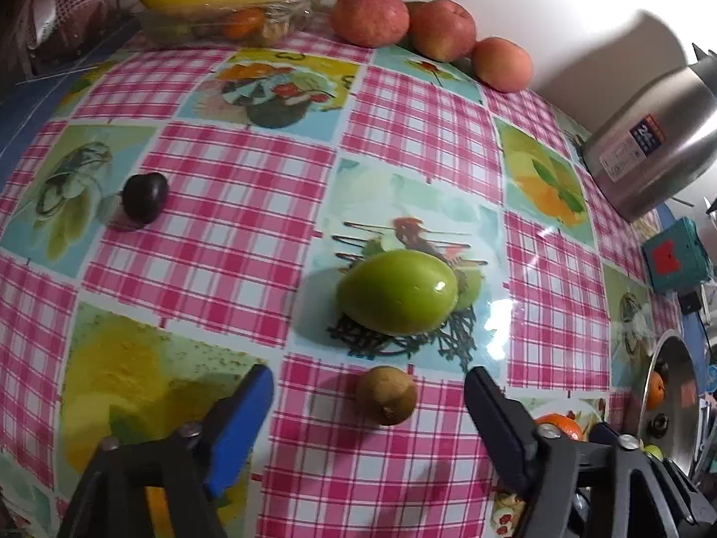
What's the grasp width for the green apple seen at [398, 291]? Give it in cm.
My estimate is 3.6 cm.
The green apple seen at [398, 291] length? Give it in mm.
I make the green apple seen at [398, 291] about 53 mm.
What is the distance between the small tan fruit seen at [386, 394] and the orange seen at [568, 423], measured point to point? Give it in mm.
Roughly 105 mm.
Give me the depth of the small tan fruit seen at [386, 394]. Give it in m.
About 0.116 m.
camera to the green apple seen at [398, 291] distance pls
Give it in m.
The depth is 0.121 m.
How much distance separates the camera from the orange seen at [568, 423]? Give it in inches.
Looks like 4.9 in.
